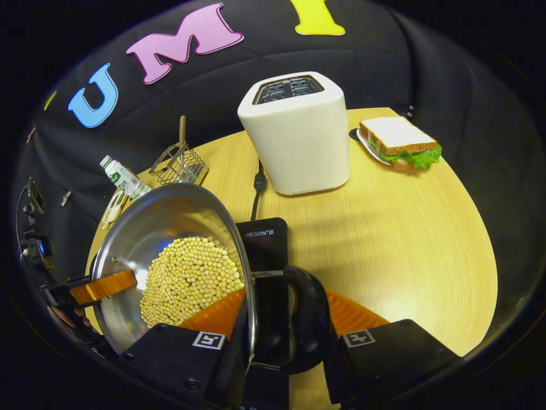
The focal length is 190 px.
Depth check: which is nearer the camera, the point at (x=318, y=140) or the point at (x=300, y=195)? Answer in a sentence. That's the point at (x=318, y=140).
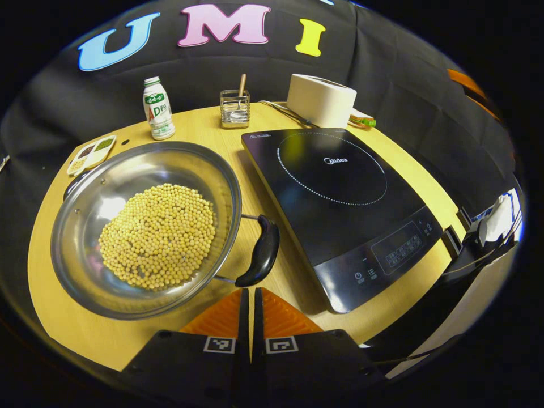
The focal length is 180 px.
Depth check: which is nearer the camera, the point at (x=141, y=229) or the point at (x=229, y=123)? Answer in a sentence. That's the point at (x=141, y=229).
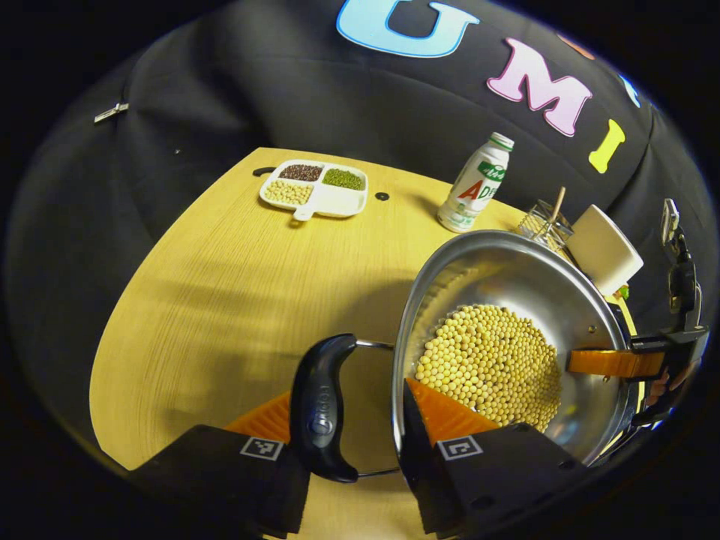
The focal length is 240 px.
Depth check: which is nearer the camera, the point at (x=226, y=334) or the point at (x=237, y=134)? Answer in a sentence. That's the point at (x=226, y=334).
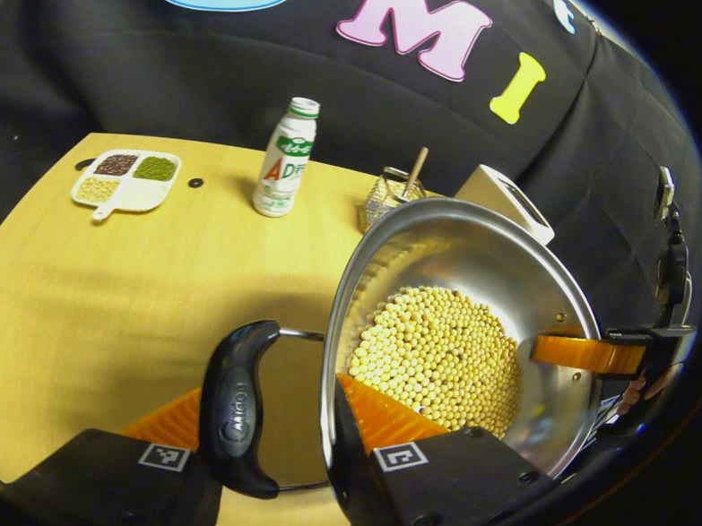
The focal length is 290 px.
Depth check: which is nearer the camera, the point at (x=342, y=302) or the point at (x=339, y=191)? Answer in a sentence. That's the point at (x=342, y=302).
